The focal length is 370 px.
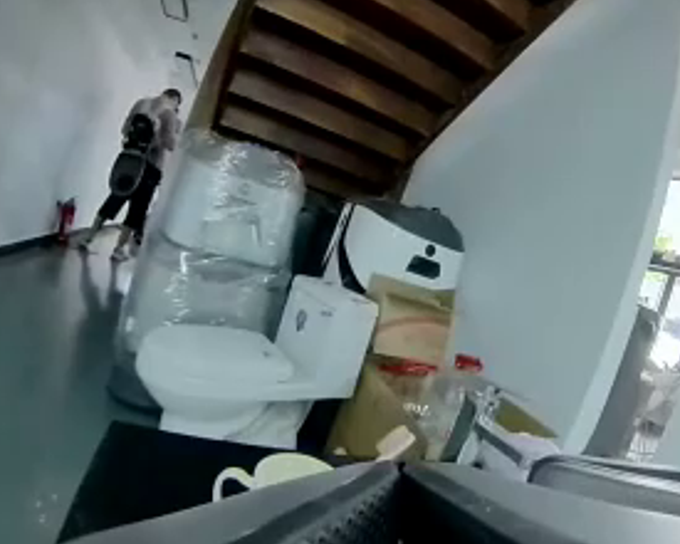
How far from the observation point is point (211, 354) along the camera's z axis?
107.6 centimetres

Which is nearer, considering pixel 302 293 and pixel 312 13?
pixel 302 293

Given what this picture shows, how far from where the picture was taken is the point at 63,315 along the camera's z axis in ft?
6.675

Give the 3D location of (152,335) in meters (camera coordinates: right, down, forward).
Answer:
(-0.579, 0.189, 1.105)

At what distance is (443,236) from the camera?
63.29 inches

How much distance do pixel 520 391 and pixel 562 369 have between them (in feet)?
0.666

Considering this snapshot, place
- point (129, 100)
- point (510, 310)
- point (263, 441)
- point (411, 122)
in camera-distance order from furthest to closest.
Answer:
point (129, 100)
point (411, 122)
point (510, 310)
point (263, 441)

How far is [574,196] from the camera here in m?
1.262

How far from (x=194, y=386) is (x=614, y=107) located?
175.9cm

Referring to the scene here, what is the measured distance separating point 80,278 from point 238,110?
71.76 inches

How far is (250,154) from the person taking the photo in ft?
4.645

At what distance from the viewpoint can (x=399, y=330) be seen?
130.8 centimetres

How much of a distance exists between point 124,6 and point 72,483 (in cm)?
354.5

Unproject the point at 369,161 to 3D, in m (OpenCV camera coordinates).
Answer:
(0.204, -0.801, 2.655)

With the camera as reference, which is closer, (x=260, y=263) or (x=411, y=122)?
(x=260, y=263)

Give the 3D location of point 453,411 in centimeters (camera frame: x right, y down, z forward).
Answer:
(42.2, 53.4, 131.7)

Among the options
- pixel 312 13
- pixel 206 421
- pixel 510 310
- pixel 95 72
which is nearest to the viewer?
pixel 206 421

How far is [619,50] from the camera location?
116.0cm

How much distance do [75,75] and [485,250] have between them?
331.9cm

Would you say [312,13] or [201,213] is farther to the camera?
[312,13]

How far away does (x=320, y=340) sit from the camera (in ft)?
3.870

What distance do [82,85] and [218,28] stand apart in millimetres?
1698

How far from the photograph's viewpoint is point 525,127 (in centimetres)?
158.2
